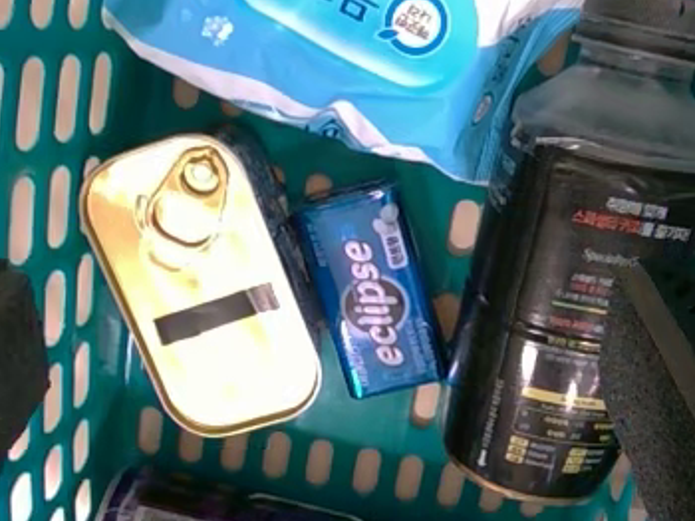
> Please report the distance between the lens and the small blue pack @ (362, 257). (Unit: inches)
roughly 10.7 inches
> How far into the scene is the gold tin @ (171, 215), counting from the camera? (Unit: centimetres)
roughly 24.6 centimetres
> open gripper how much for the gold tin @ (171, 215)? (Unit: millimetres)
roughly 56 millimetres
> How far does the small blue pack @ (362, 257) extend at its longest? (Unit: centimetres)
roughly 7.7 centimetres
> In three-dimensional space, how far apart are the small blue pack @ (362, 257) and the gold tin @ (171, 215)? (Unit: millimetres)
roughly 67 millimetres
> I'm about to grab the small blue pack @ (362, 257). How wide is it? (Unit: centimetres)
roughly 3.6 centimetres
